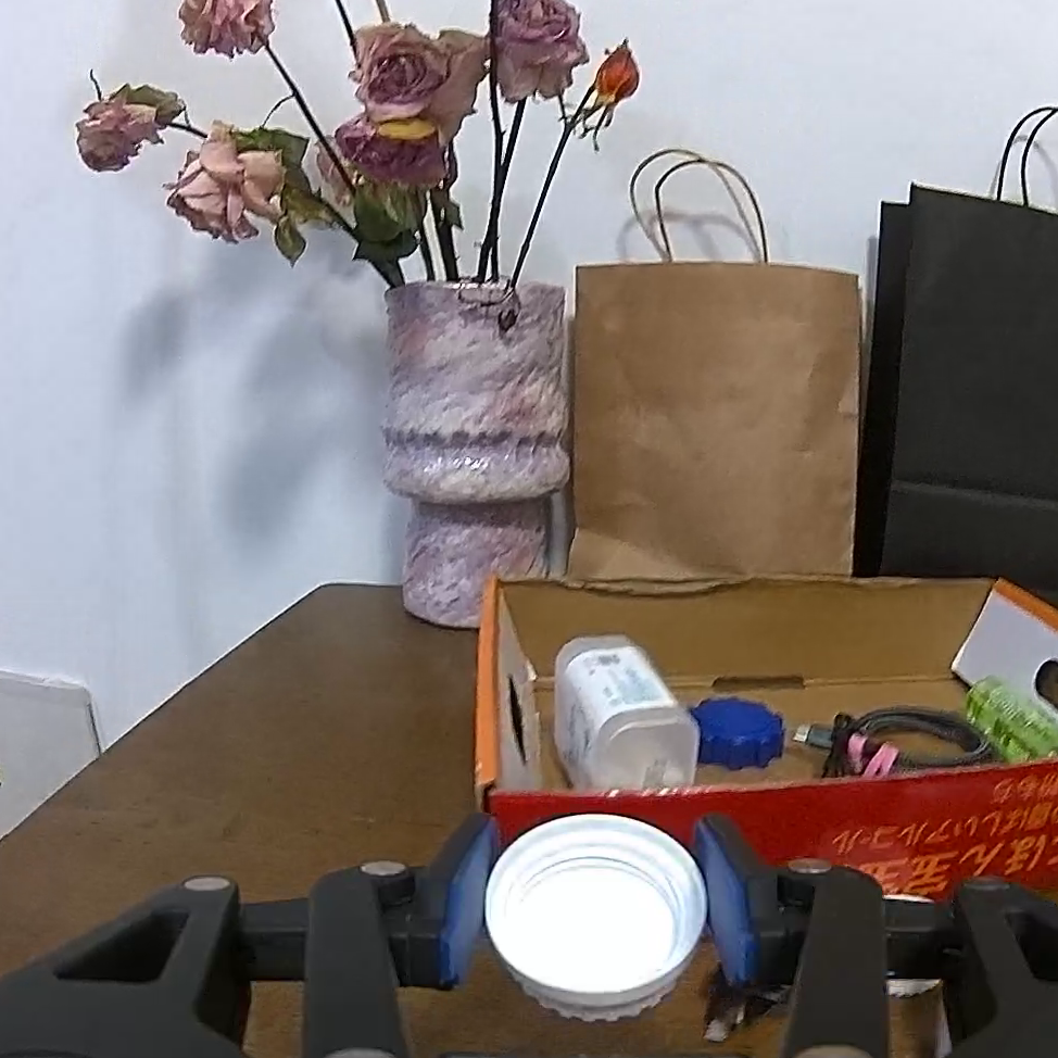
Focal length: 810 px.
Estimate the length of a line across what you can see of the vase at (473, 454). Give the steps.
Physical size ≈ 12.5 cm
Endpoints: (387, 456), (567, 453)
Size in the image = √((567 − 387)² + (456 − 453)²) = 180 px
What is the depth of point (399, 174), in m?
0.41
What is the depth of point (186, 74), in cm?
54.8
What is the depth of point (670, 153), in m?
0.54
